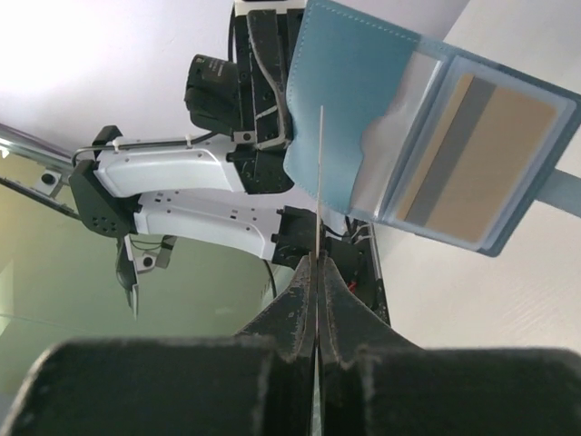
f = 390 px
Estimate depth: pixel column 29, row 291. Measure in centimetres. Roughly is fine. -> 154 cm
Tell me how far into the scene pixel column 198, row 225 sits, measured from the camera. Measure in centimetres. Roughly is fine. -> 55 cm
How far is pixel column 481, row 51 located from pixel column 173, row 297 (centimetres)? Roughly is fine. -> 134 cm
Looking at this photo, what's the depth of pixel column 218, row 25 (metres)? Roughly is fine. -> 0.68 m
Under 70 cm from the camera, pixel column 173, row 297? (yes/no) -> no
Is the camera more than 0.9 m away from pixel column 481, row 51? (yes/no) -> no
